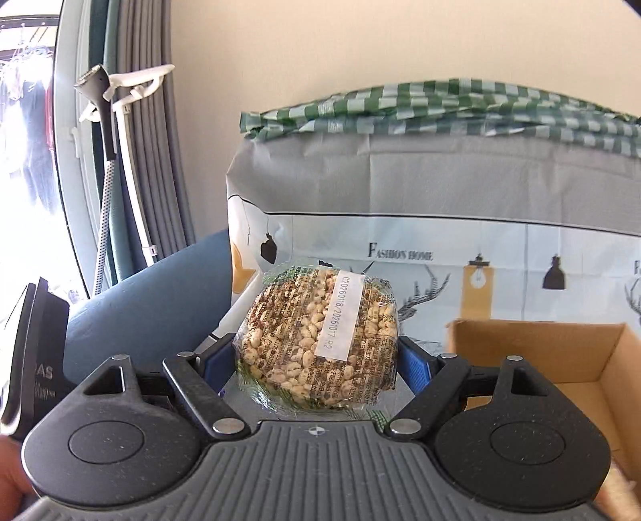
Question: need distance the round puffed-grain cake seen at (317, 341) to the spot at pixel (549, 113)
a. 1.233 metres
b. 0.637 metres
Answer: b

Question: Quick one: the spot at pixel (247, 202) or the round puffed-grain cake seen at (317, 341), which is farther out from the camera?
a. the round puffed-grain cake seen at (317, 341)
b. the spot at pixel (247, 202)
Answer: b

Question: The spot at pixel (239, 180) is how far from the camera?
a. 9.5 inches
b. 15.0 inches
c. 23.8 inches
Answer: c

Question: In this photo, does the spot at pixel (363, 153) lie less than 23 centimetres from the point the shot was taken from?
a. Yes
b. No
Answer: b

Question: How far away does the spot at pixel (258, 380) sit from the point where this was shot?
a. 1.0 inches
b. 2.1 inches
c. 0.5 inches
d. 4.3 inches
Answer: d

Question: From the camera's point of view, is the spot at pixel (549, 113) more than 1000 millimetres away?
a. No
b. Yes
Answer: a

